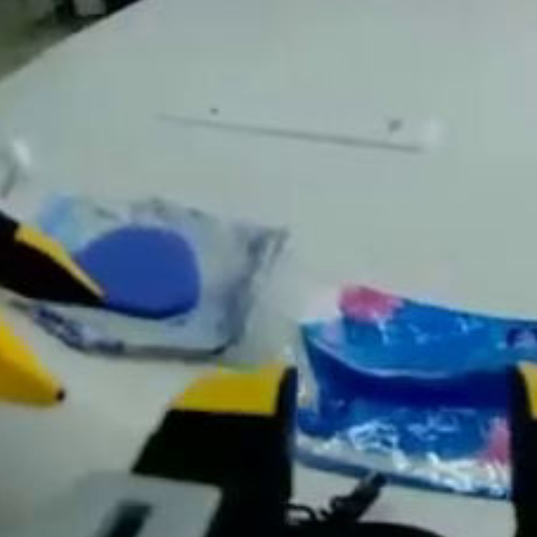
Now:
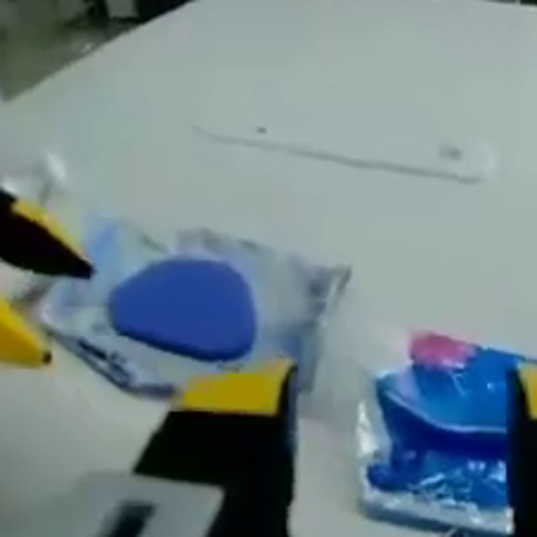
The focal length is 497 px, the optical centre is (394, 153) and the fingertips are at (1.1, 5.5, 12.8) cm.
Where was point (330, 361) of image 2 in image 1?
[261, 314]
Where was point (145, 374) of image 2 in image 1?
[95, 334]
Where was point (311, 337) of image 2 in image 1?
[245, 292]
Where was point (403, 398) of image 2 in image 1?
[328, 345]
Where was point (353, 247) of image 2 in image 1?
[298, 213]
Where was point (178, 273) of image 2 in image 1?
[129, 240]
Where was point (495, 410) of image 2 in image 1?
[420, 360]
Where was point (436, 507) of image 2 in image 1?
[362, 452]
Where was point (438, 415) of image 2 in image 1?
[363, 361]
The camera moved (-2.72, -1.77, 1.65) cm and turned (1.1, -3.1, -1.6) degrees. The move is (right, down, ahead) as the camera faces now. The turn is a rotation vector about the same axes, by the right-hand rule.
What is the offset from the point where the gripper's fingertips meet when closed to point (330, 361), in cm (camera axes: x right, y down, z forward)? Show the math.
Match in image 1: (261, 314)
Lens distortion: too large to triangulate
Depth by eye ≈ 27.2 cm
Right of the camera ≈ -3.8 cm
Down from the camera ≈ 12.3 cm
From the fingertips = (right, down, depth) - fingertips = (-3.8, 12.3, 27.2) - (1.1, 5.5, 12.8) = (-4.9, 6.8, 14.4) cm
Is that point where the fingertips would close? no
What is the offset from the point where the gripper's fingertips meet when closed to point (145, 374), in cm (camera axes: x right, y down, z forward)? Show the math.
Match in image 1: (95, 334)
Lens distortion: too large to triangulate
Depth by eye ≈ 24.8 cm
Right of the camera ≈ -14.9 cm
Down from the camera ≈ 13.3 cm
From the fingertips = (right, down, depth) - fingertips = (-14.9, 13.3, 24.8) - (1.1, 5.5, 12.8) = (-16.0, 7.8, 12.0) cm
Is that point where the fingertips would close? no
